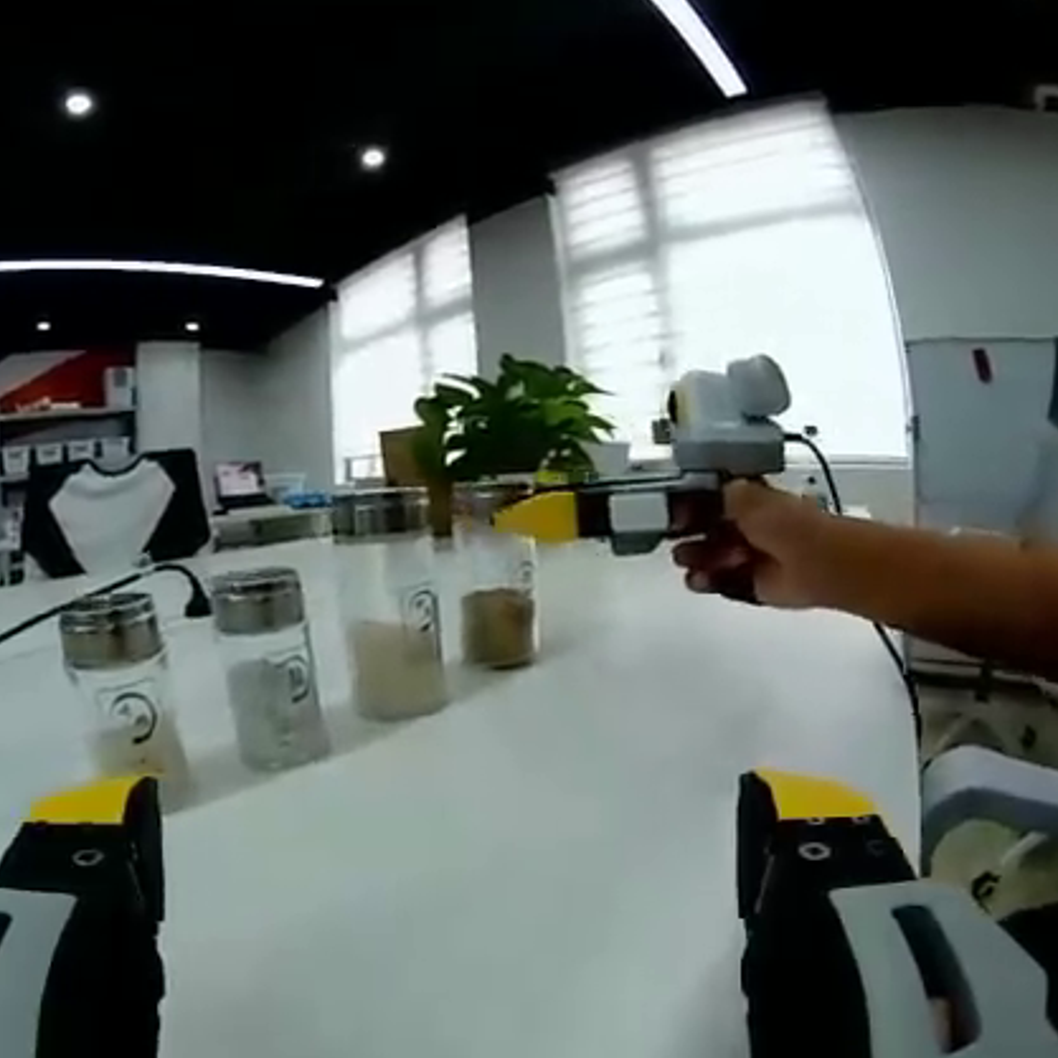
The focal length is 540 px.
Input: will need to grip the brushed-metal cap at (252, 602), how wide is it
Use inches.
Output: 1.1 inches
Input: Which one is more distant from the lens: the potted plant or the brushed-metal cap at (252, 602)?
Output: the potted plant
